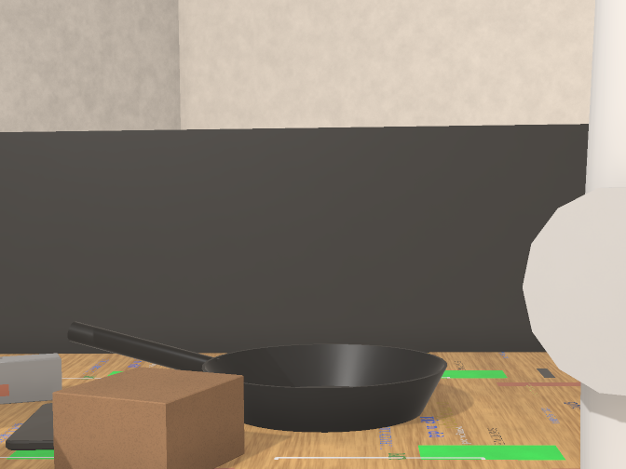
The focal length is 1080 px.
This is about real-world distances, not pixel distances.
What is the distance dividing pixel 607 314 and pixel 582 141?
0.877 m

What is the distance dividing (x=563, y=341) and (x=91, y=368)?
86.1 centimetres

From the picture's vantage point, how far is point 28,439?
91.9 centimetres

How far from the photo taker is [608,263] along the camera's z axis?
51.4cm

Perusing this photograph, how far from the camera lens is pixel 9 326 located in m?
1.403

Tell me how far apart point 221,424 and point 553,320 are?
1.299 feet

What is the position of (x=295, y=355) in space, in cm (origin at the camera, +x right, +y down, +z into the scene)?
(-1.9, 13.0, 116.7)

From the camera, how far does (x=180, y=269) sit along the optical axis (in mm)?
1388

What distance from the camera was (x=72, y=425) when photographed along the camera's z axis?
0.826m

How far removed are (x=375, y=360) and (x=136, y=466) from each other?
405mm

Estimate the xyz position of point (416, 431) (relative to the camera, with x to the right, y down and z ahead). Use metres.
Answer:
(0.093, 0.176, 0.968)

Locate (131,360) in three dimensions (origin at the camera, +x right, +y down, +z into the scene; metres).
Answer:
(-0.226, 0.157, 1.346)

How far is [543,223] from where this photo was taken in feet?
4.479

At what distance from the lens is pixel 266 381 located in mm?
1139

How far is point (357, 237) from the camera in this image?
1.376 metres

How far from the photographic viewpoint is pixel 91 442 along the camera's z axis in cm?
81.8
